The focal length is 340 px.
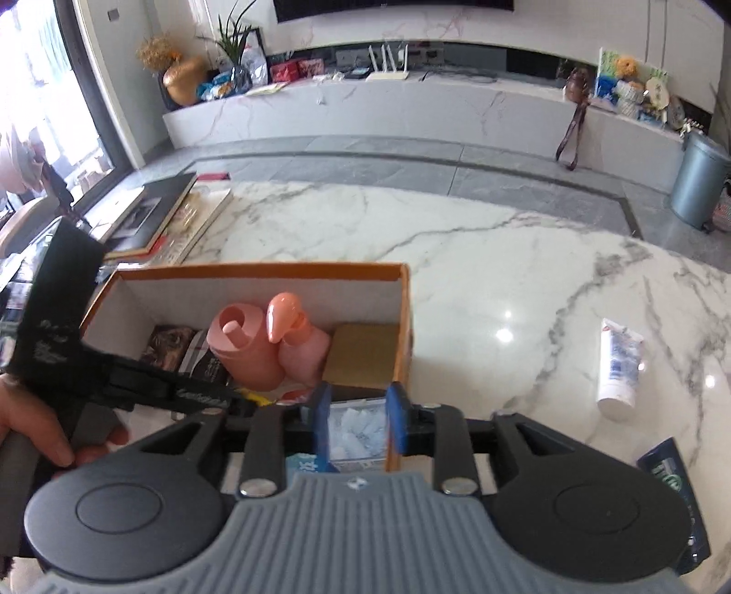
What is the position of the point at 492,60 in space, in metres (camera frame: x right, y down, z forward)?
(0.645, -1.222, 1.301)

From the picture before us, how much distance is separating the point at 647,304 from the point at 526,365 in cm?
21.1

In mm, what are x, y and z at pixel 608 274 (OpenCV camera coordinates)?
(321, -39, 362)

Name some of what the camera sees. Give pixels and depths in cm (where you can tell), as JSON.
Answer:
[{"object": "marble table", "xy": [457, 237], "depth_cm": 43.5}, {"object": "white tube", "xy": [619, 370], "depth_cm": 25.5}, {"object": "pale blue packet", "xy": [356, 422], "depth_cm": 23.2}, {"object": "dark tube", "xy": [671, 474]}]

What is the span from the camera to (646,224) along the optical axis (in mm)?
1012

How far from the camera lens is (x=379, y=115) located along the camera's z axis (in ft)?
5.01

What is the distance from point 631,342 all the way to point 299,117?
1878mm

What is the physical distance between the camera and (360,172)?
1410mm

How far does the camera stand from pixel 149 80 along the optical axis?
1.81 m

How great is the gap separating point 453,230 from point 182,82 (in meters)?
2.26

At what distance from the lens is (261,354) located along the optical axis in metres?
0.27

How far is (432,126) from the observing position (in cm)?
147.3

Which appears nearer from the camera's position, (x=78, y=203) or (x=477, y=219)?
(x=477, y=219)

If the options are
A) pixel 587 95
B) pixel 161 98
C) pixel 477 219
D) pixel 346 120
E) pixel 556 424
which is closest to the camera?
pixel 556 424

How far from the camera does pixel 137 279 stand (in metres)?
0.30

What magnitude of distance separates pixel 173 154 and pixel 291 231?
7.458 feet

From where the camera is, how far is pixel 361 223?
1.568 ft

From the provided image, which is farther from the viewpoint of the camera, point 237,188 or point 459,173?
point 459,173
